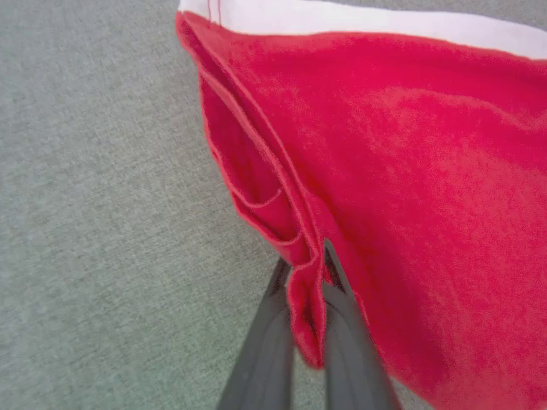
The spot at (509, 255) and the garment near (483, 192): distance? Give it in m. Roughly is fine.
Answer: 0.03
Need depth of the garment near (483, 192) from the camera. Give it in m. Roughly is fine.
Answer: 0.12
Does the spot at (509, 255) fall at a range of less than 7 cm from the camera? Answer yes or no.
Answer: No.
